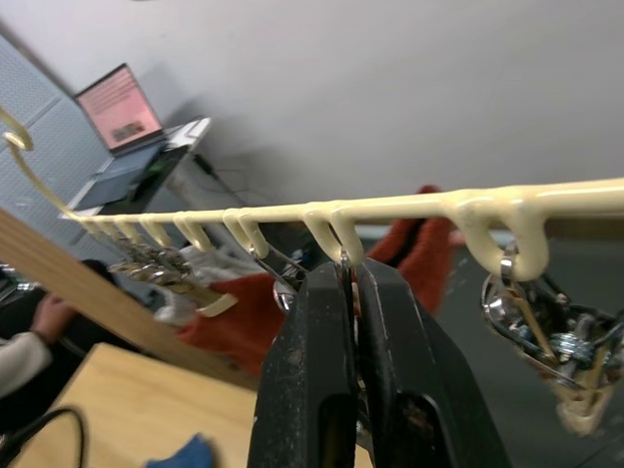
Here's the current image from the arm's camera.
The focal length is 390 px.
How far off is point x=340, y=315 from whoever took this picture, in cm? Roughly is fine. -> Approximately 7 cm.
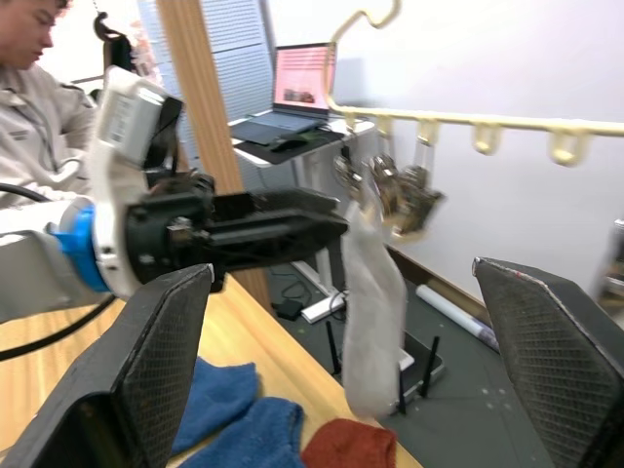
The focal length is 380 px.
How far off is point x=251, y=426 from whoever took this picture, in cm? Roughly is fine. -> Approximately 32 cm.
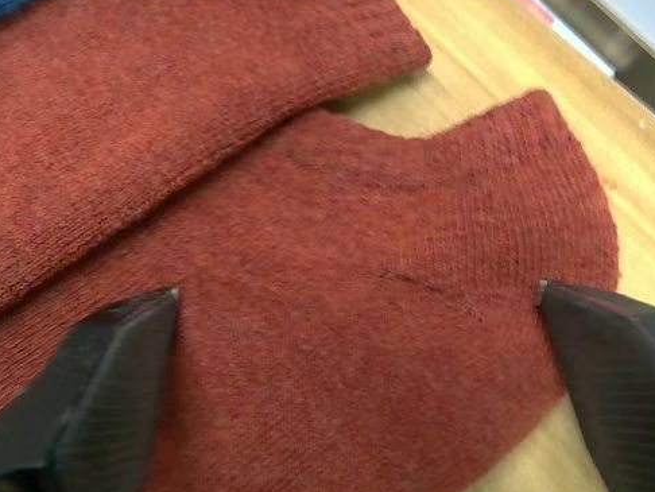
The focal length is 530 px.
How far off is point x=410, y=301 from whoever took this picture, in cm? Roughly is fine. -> Approximately 11 cm.
